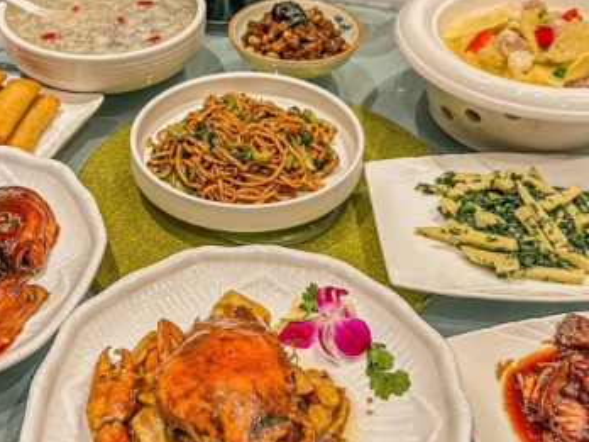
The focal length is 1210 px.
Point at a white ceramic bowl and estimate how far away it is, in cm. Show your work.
Location: (249, 214)
Opposite edges: (131, 149), (363, 158)
Apparent span = √((363 - 131)² + (158 - 149)²) = 232 px
Actual span ≈ 23.9 cm
Distance = focal length · actual span / apparent span = 1210 · 23.9 / 232 = 124.7 cm
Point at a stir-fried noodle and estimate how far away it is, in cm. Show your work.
Location: (244, 151)
Opposite edges: (151, 153), (334, 149)
Apparent span = √((334 - 151)² + (153 - 149)²) = 183 px
Actual span ≈ 18.8 cm
Distance = focal length · actual span / apparent span = 1210 · 18.8 / 183 = 124.3 cm
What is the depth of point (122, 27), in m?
1.380
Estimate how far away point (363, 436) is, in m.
1.005
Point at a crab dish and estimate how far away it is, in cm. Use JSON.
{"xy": [215, 441], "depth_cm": 94.3}
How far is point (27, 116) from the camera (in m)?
1.279
